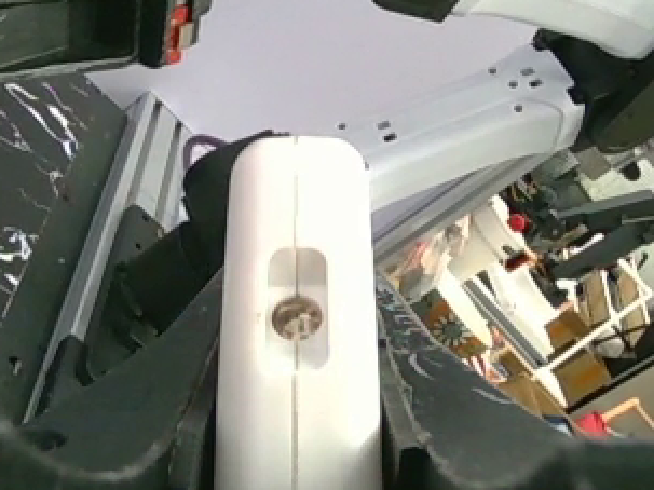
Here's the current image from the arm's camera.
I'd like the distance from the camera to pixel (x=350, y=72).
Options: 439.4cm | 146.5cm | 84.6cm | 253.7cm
84.6cm
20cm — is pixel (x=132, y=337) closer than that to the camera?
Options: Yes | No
No
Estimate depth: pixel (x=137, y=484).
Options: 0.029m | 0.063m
0.063m
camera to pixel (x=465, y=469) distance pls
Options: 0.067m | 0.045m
0.067m
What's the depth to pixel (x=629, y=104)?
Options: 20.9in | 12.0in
20.9in
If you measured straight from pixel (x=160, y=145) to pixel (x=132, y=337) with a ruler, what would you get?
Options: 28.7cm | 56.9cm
28.7cm
